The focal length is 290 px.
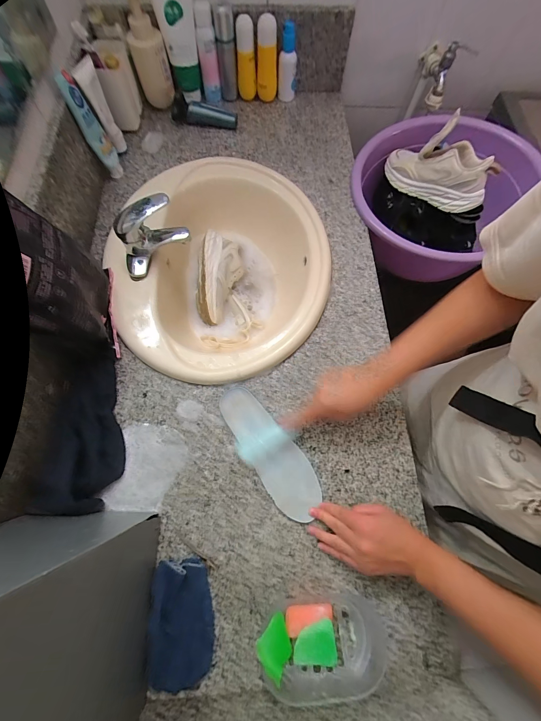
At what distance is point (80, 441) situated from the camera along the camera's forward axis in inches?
17.90

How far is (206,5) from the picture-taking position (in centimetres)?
64.3

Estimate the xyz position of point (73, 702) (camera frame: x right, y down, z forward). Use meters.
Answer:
(-0.221, 0.384, 0.327)

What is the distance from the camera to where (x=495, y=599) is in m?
0.30

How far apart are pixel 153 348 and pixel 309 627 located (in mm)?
472

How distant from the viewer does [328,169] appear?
27.70 inches

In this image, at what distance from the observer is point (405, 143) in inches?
29.46

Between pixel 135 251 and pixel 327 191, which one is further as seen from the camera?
pixel 327 191

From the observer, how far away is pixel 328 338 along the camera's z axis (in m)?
0.56

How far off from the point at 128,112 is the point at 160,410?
738 mm

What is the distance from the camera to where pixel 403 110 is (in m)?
0.89

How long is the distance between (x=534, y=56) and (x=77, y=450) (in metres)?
1.49

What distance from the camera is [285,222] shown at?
70.6cm

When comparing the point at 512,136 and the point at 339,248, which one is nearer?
the point at 339,248

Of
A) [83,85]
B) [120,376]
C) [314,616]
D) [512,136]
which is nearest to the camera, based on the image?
[314,616]

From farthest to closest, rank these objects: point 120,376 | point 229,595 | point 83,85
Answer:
point 83,85 > point 120,376 > point 229,595

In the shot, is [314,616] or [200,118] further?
[200,118]

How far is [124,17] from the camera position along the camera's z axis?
653mm

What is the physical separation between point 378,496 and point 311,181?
683mm

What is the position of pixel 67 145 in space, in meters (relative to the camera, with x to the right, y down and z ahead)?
(-0.381, -0.404, 0.548)

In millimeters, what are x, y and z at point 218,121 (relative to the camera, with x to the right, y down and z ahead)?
(-129, -597, 727)

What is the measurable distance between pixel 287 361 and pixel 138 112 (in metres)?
0.76

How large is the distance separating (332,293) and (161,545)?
0.53 metres
